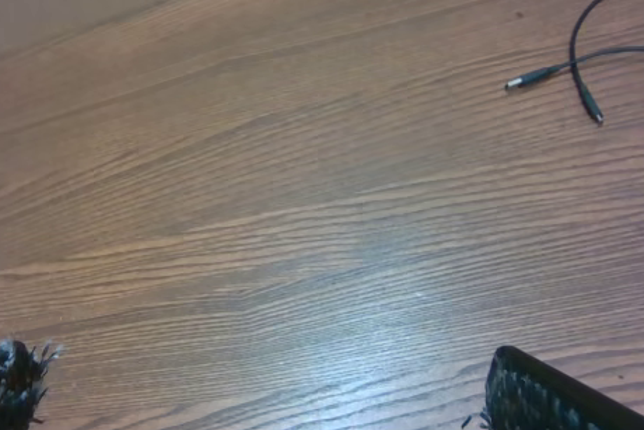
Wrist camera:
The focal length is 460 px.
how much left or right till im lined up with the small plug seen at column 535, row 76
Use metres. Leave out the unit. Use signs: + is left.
-0.249
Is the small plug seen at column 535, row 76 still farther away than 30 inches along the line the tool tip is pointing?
No
